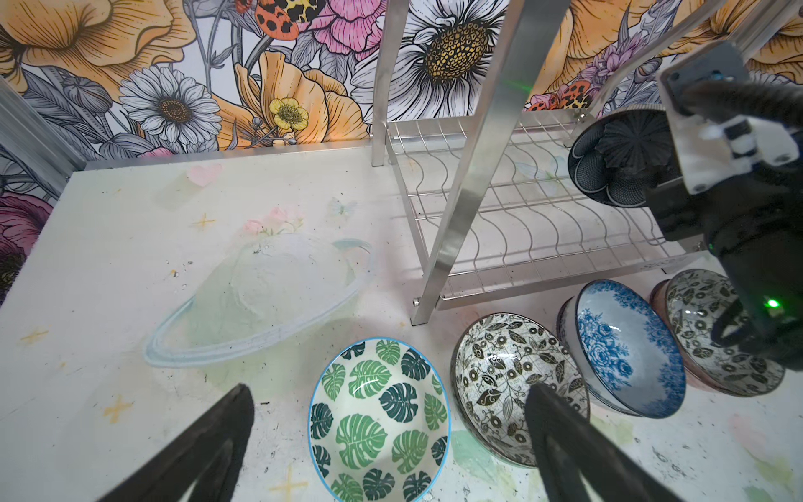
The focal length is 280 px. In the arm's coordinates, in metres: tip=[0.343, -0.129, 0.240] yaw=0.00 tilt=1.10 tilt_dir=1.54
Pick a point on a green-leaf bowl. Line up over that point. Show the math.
Green-leaf bowl: at (378, 417)
Spot straight below the gripper: (374, 442)
Error right in the picture ≈ 0.003 m
Error up in the picture ≈ 0.020 m
Picture right, in the arm's axes = (cos(yaw), sin(yaw)) = (cos(0.00), sin(0.00)) = (1.000, 0.000)
Picture up, in the arm's axes = (-sin(yaw), cos(yaw)) = (0.000, 1.000)
Move = error right × picture right + error up × picture up = 0.003 × (1.000, 0.000) + 0.020 × (0.000, 1.000) = (0.003, 0.020) m
Target = tip + move = (0.343, -0.129) + (0.003, 0.020) = (0.346, -0.109) m
Distance to move = √(0.003² + 0.020²) = 0.02022 m
Lined up already (within 0.02 m)? 0.02022 ≥ 0.02, so no
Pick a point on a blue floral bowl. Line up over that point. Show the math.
Blue floral bowl: at (625, 347)
Spot straight below the gripper: (374, 442)
Error right in the picture ≈ 0.273 m
Error up in the picture ≈ 0.078 m
Picture right, in the arm's axes = (cos(yaw), sin(yaw)) = (cos(0.00), sin(0.00)) = (1.000, 0.000)
Picture up, in the arm's axes = (-sin(yaw), cos(yaw)) = (0.000, 1.000)
Move = error right × picture right + error up × picture up = 0.273 × (1.000, 0.000) + 0.078 × (0.000, 1.000) = (0.273, 0.078) m
Target = tip + move = (0.343, -0.129) + (0.273, 0.078) = (0.616, -0.051) m
Distance to move = √(0.273² + 0.078²) = 0.284 m
Lined up already (within 0.02 m)? 0.284 ≥ 0.02, so no
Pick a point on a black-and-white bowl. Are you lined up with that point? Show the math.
Black-and-white bowl: at (503, 382)
Spot straight below the gripper: (374, 442)
Error right in the picture ≈ 0.133 m
Error up in the picture ≈ 0.047 m
Picture right, in the arm's axes = (cos(yaw), sin(yaw)) = (cos(0.00), sin(0.00)) = (1.000, 0.000)
Picture up, in the arm's axes = (-sin(yaw), cos(yaw)) = (0.000, 1.000)
Move = error right × picture right + error up × picture up = 0.133 × (1.000, 0.000) + 0.047 × (0.000, 1.000) = (0.133, 0.047) m
Target = tip + move = (0.343, -0.129) + (0.133, 0.047) = (0.476, -0.082) m
Distance to move = √(0.133² + 0.047²) = 0.141 m
Lined up (within 0.02 m)? 0.141 ≥ 0.02, so no
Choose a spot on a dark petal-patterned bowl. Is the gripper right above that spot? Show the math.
Dark petal-patterned bowl: at (617, 161)
Spot straight below the gripper: (374, 442)
Error right in the picture ≈ 0.279 m
Error up in the picture ≈ 0.252 m
Picture right, in the arm's axes = (cos(yaw), sin(yaw)) = (cos(0.00), sin(0.00)) = (1.000, 0.000)
Picture up, in the arm's axes = (-sin(yaw), cos(yaw)) = (0.000, 1.000)
Move = error right × picture right + error up × picture up = 0.279 × (1.000, 0.000) + 0.252 × (0.000, 1.000) = (0.279, 0.252) m
Target = tip + move = (0.343, -0.129) + (0.279, 0.252) = (0.622, 0.123) m
Distance to move = √(0.279² + 0.252²) = 0.376 m
Lined up (within 0.02 m)? 0.376 ≥ 0.02, so no
